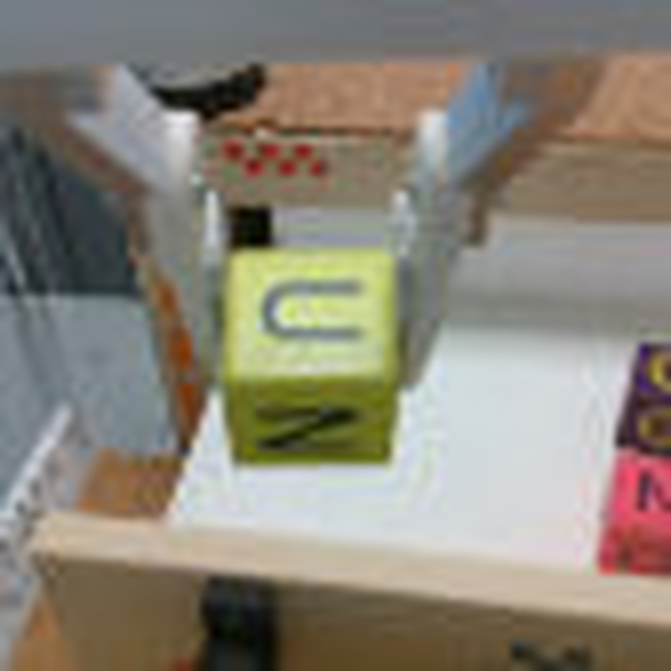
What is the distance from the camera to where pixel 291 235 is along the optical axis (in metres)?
0.450

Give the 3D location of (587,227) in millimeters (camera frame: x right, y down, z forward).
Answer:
(126, -57, 438)

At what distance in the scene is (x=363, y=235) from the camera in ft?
1.474

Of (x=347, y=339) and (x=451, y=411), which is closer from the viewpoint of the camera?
(x=347, y=339)

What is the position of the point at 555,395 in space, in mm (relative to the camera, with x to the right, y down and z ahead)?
(105, 29, 417)

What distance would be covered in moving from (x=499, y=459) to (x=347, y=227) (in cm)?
14.7

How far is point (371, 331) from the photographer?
19.1cm

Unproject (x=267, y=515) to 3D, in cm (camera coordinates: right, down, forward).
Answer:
(-3.3, 7.7, 36.1)

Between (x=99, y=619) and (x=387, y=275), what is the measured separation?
177 mm

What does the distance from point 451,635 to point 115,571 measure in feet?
0.362

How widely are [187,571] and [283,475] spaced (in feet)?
0.364

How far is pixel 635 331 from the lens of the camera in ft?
1.476

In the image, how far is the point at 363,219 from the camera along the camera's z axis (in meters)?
0.443

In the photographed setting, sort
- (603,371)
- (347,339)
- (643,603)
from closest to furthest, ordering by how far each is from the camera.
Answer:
(347,339) < (643,603) < (603,371)

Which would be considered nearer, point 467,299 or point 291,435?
point 291,435

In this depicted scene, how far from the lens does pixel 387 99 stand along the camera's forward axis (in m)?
0.402

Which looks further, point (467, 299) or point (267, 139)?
point (467, 299)

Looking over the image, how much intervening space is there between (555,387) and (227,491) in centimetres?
17.0

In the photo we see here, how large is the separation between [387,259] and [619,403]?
0.251 m

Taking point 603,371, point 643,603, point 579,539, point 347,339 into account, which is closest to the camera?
point 347,339

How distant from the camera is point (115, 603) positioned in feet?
0.941

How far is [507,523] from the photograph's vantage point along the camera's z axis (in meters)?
0.359

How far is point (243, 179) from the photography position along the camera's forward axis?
0.398 meters
